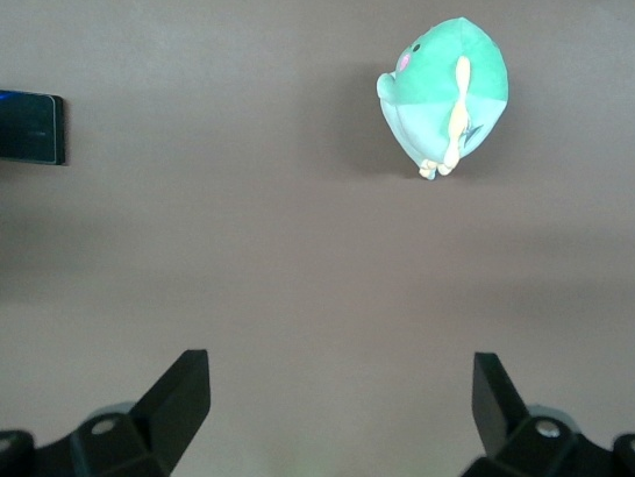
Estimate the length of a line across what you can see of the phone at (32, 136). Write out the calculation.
Actual size ≈ 8.3 cm
Edges: (32, 93), (32, 162)
Apparent size = 162 - 93 = 69 px
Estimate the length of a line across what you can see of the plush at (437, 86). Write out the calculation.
Actual size ≈ 10.9 cm
Edges: (404, 50), (485, 138)
Apparent size = √((485 - 404)² + (138 - 50)²) = 120 px
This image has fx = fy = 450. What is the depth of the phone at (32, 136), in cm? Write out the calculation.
Depth = focal length × actual size / apparent size = 450 × 8.3 / 69 = 54.1 cm
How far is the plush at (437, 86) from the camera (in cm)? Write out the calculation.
Depth = focal length × actual size / apparent size = 450 × 10.9 / 120 = 40.9 cm
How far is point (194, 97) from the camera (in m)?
0.553
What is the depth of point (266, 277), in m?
0.594
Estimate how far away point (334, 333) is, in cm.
60.9
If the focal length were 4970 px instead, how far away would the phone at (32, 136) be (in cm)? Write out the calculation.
Depth = focal length × actual size / apparent size = 4970 × 8.3 / 69 = 597.8 cm
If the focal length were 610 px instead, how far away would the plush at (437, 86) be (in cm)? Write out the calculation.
Depth = focal length × actual size / apparent size = 610 × 10.9 / 120 = 55.4 cm
